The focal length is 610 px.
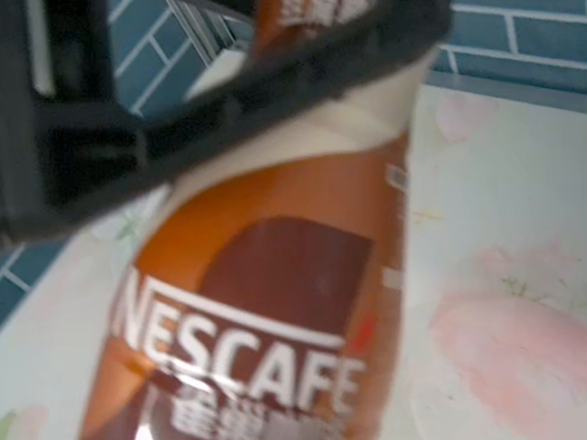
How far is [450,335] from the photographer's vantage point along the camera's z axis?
0.404 m

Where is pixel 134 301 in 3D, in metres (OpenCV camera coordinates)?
(-0.031, 0.016, 0.122)

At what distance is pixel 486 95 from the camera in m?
0.518

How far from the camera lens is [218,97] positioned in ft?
0.355

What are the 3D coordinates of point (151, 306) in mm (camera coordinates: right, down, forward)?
(-28, 16, 119)

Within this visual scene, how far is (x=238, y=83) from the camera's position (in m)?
0.110

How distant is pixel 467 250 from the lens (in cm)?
43.6

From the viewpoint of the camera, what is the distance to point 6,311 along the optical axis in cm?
65.4

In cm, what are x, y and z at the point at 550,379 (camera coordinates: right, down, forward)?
(15.6, 9.1, 36.1)

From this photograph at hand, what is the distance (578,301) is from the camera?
38.2 cm

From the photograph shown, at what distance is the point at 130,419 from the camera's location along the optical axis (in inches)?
4.56

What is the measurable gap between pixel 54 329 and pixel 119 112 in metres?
0.517

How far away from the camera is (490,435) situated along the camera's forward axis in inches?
14.05
